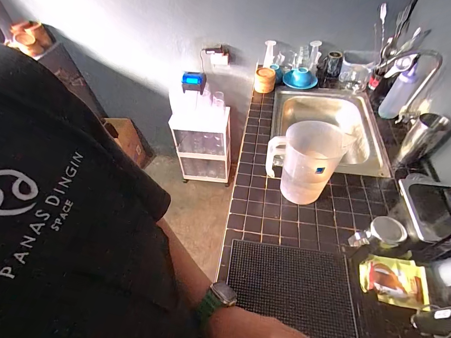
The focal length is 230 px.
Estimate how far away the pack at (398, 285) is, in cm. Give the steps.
Edges: (359, 277), (428, 287)
Actual span ≈ 15.2 cm
Span in the image = sqrt((428 - 359)^2 + (287 - 277)^2) = 70 px
Depth = focal length * actual span / span in the image = 230 * 15.2 / 70 = 49.9 cm
